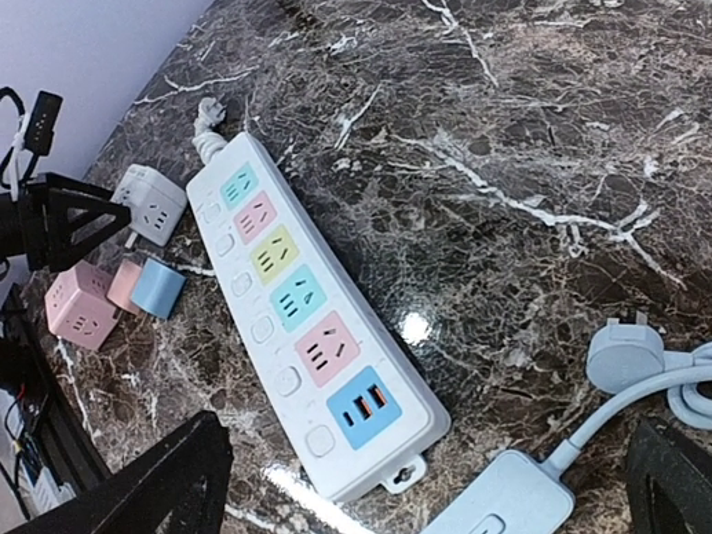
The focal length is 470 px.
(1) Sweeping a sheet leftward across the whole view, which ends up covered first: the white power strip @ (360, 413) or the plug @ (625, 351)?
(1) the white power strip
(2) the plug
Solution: 2
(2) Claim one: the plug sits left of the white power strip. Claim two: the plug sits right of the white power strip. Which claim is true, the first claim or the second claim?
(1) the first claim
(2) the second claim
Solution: 2
